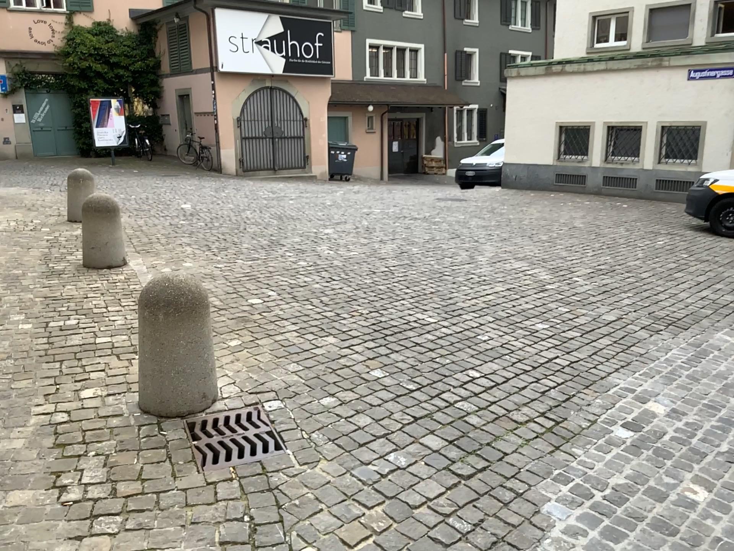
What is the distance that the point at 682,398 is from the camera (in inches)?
147

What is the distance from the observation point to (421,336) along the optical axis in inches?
175

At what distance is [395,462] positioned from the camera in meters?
2.76

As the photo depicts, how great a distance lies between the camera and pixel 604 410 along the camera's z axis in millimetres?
3480

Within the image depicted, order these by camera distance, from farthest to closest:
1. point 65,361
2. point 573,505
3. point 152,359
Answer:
1. point 65,361
2. point 152,359
3. point 573,505

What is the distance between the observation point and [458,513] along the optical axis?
2434 mm

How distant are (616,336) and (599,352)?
0.49m

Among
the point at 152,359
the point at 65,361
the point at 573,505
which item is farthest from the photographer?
the point at 65,361

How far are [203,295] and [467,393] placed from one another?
1.59m

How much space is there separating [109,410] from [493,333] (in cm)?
272

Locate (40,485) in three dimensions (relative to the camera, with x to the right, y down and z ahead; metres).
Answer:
(-1.30, 0.85, 2.49)

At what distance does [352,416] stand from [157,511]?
1126 millimetres

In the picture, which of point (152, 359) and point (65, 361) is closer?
point (152, 359)

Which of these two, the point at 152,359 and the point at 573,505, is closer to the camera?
the point at 573,505

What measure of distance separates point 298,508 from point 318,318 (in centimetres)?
233

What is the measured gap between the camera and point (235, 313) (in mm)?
4641

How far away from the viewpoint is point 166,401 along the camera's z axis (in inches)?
119

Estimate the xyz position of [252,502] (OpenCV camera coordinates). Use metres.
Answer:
(-0.42, 0.89, 2.41)

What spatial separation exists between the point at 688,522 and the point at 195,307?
7.73ft

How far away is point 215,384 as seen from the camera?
129 inches

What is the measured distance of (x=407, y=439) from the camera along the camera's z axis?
2975 mm

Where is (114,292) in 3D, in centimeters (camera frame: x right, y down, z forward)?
(-200, 14, 500)
